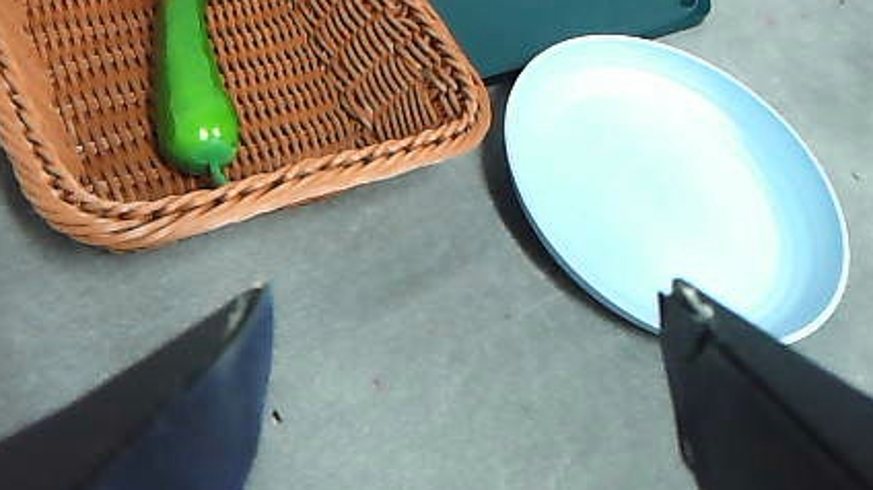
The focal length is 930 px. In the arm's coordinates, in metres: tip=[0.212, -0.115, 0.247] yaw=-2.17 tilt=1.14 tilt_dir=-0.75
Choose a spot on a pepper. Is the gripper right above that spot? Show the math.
Pepper: pixel (196, 118)
Spot straight below the gripper: below the picture
Offset right in the picture ≈ -0.055 m
Offset up in the picture ≈ 0.195 m
Picture right, in the arm's axes = (cos(yaw), sin(yaw)) = (cos(-2.17), sin(-2.17)) = (-0.564, -0.826)
Picture up, in the arm's axes = (-sin(yaw), cos(yaw)) = (0.826, -0.564)
Move = offset right × picture right + offset up × picture up = -0.055 × (-0.564, -0.826) + 0.195 × (0.826, -0.564) = (0.192, -0.065) m
Goal = tip + move = (0.212, -0.115) + (0.192, -0.065) = (0.404, -0.180) m
Length of the move = √(0.192² + (-0.065)²) = 0.203 m
Lined up (within 0.02 m)? 0.203 ≥ 0.02, so no
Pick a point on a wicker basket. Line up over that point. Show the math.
Wicker basket: pixel (357, 91)
Spot straight below the gripper: below the picture
Offset right in the picture ≈ 0.012 m
Offset up in the picture ≈ 0.255 m
Picture right, in the arm's axes = (cos(yaw), sin(yaw)) = (cos(-2.17), sin(-2.17)) = (-0.564, -0.826)
Picture up, in the arm's axes = (-sin(yaw), cos(yaw)) = (0.826, -0.564)
Move = offset right × picture right + offset up × picture up = 0.012 × (-0.564, -0.826) + 0.255 × (0.826, -0.564) = (0.204, -0.154) m
Goal = tip + move = (0.212, -0.115) + (0.204, -0.154) = (0.416, -0.269) m
Length of the move = √(0.204² + (-0.154)²) = 0.256 m
Lined up already (within 0.02 m)? 0.256 ≥ 0.02, so no
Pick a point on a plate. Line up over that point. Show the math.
Plate: pixel (657, 173)
Spot straight below the gripper: below the picture
Offset right in the picture ≈ 0.190 m
Offset up in the picture ≈ 0.268 m
Picture right, in the arm's axes = (cos(yaw), sin(yaw)) = (cos(-2.17), sin(-2.17)) = (-0.564, -0.826)
Picture up, in the arm's axes = (-sin(yaw), cos(yaw)) = (0.826, -0.564)
Move = offset right × picture right + offset up × picture up = 0.190 × (-0.564, -0.826) + 0.268 × (0.826, -0.564) = (0.114, -0.308) m
Goal = tip + move = (0.212, -0.115) + (0.114, -0.308) = (0.326, -0.423) m
Length of the move = √(0.114² + (-0.308)²) = 0.328 m
Lined up already (within 0.02 m)? 0.328 ≥ 0.02, so no
